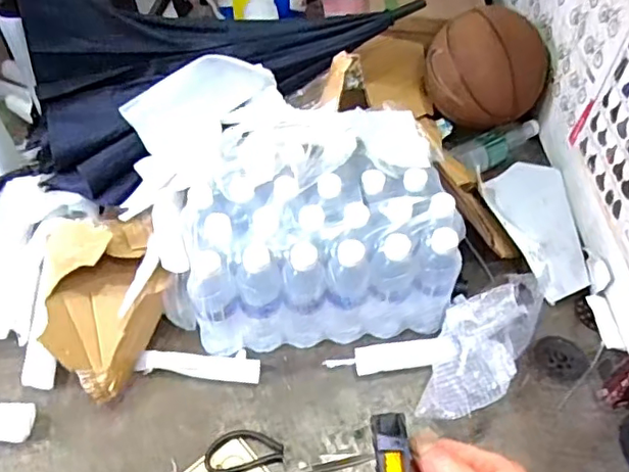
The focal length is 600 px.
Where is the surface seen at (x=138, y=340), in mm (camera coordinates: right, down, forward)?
(-255, 151, 869)

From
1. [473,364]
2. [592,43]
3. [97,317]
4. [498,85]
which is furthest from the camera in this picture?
[498,85]

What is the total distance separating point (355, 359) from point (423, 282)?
0.539ft

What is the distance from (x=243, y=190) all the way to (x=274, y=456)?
1.197 ft

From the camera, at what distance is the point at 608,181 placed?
0.950 meters

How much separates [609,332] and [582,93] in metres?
0.410

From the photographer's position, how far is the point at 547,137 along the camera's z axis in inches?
46.43

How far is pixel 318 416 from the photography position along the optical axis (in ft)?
2.769

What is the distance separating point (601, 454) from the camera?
0.821m

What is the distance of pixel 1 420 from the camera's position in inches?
32.82

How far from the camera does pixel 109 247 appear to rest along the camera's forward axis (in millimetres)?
897

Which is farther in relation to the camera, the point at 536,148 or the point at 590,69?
the point at 536,148

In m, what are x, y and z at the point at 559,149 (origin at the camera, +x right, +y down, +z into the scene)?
(0.466, -0.164, 1.131)

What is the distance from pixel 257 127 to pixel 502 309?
442 millimetres

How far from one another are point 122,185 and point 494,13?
0.730 m

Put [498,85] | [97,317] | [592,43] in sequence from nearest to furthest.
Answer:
[97,317] < [592,43] < [498,85]

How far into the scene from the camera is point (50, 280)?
2.994 feet

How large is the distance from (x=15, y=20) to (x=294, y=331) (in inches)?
25.82

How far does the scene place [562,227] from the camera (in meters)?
1.024

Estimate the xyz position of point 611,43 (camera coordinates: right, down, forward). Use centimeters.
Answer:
(46.9, -30.4, 93.6)

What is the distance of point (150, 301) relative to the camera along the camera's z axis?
0.879 m

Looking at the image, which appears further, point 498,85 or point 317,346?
point 498,85

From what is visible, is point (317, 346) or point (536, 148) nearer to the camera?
point (317, 346)
